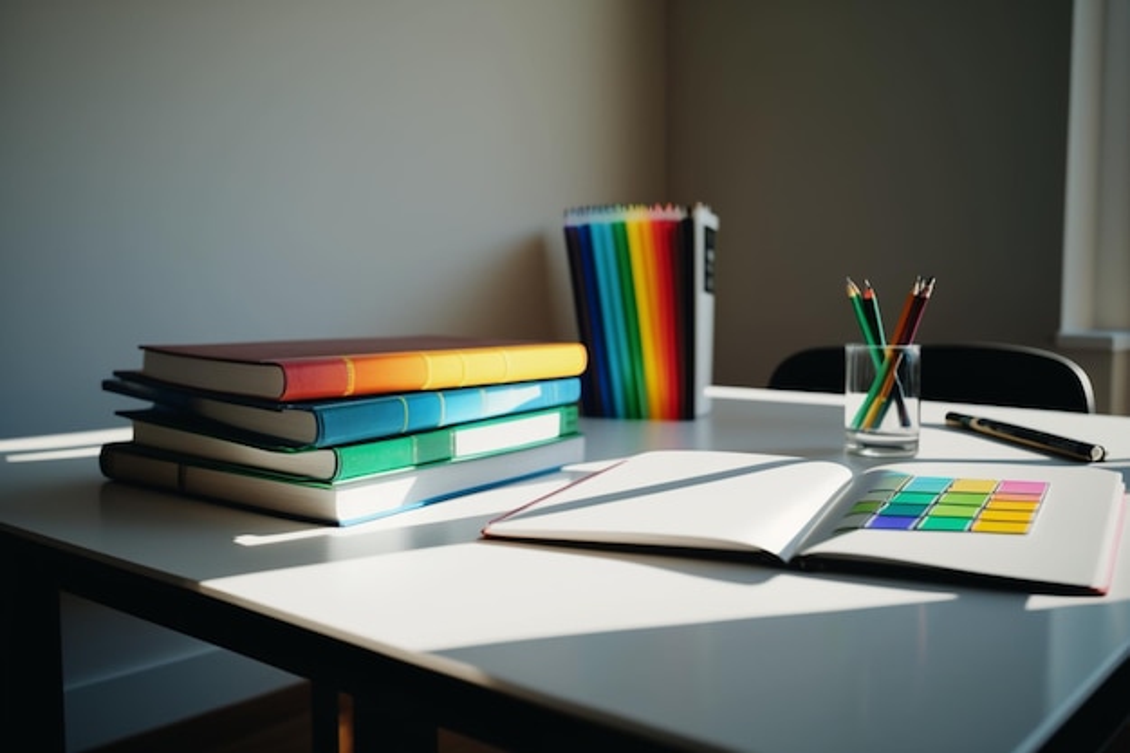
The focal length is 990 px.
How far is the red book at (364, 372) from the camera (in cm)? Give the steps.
Edge pixels: (142, 373), (588, 358)
True size across the view ~ 31.7 cm
Apparent size = sqrt((588 - 142)**2 + (373 - 358)**2) = 446 px
Distance = focal length * true size / apparent size = 990 * 31.7 / 446 = 70.4 cm
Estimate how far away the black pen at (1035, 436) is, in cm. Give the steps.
Edge pixels: (944, 417), (1106, 458)
True size across the view ~ 15.1 cm
Apparent size = sqrt((1106 - 944)**2 + (458 - 417)**2) = 167 px
Distance = focal length * true size / apparent size = 990 * 15.1 / 167 = 89.5 cm
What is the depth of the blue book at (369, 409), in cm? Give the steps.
Edge pixels: (102, 388), (580, 397)
True size across the view ~ 32.6 cm
Apparent size = sqrt((580 - 102)**2 + (397 - 388)**2) = 478 px
Distance = focal length * true size / apparent size = 990 * 32.6 / 478 = 67.5 cm
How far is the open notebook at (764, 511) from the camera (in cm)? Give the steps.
Edge pixels: (505, 515), (1115, 567)
True size across the view ~ 36.7 cm
Apparent size = sqrt((1115 - 505)**2 + (567 - 515)**2) = 612 px
Distance = focal length * true size / apparent size = 990 * 36.7 / 612 = 59.4 cm
